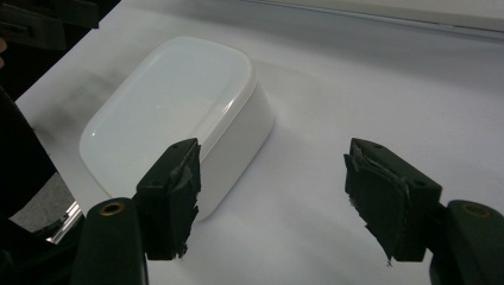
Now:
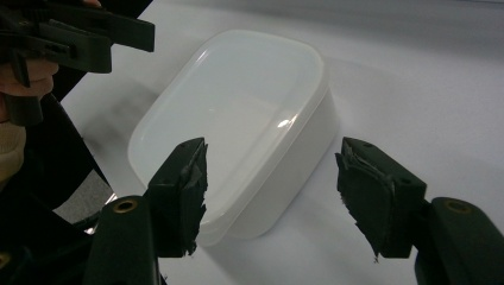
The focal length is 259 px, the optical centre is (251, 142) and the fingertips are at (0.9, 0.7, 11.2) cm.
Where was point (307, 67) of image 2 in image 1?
[238, 67]
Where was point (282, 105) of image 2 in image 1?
[216, 100]
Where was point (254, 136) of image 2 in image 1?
[191, 128]
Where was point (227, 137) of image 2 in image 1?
[169, 129]
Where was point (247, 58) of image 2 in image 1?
[191, 61]
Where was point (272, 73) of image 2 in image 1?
[211, 73]
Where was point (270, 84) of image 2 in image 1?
[208, 83]
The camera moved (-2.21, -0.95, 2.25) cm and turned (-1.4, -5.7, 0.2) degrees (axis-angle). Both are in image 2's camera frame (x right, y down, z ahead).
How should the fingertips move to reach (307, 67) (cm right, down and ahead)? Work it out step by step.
In image 1: (238, 67)
Lens distortion: small
Without the rotation = (238, 67) rotated by (1.4, 5.7, -0.2) degrees = (264, 60)
Shift in x = 264 − 307 = -43 px
Pixels from centre = 264 − 251 = 13 px
Depth = (focal length × move right − pixels from centre × move ahead) ÷ shift = (259 × (-2.21) − 13 × 2.25) ÷ (-43) = (-572.39 − 29.25) ÷ (-43) = -601.64 ÷ (-43) = 14.0 cm
Right of the camera = (x − centre x) × depth ÷ focal length = (307 − 251) × 14.0 ÷ 259 = 3.0 cm
Down from the camera = (y − centre y) × depth ÷ focal length = (67 − 142) × 14.0 ÷ 259 = -4.1 cm
Offset = (right, down, depth) − fingertips = (3.0, -4.1, 14.0) − (0.9, 0.7, 11.2) = (2.1, -4.8, 2.8) cm
Would closing now pinch that exact spot? no
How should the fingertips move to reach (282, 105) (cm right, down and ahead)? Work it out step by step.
In image 1: (216, 100)
Lens distortion: small
Without the rotation = (216, 100) rotated by (1.4, 5.7, -0.2) degrees = (242, 94)
Shift in x = 242 − 282 = -40 px
Pixels from centre = 242 − 251 = -9 px
Depth = (focal length × move right − pixels from centre × move ahead) ÷ shift = (259 × (-2.21) − (-9) × 2.25) ÷ (-40) = (-572.39 − (-20.25)) ÷ (-40) = -552.14 ÷ (-40) = 13.8 cm
Right of the camera = (x − centre x) × depth ÷ focal length = (282 − 251) × 13.8 ÷ 259 = 1.7 cm
Down from the camera = (y − centre y) × depth ÷ focal length = (105 − 142) × 13.8 ÷ 259 = -2.0 cm
Offset = (right, down, depth) − fingertips = (1.7, -2.0, 13.8) − (0.9, 0.7, 11.2) = (0.8, -2.7, 2.6) cm
Would closing now pinch that exact spot? no
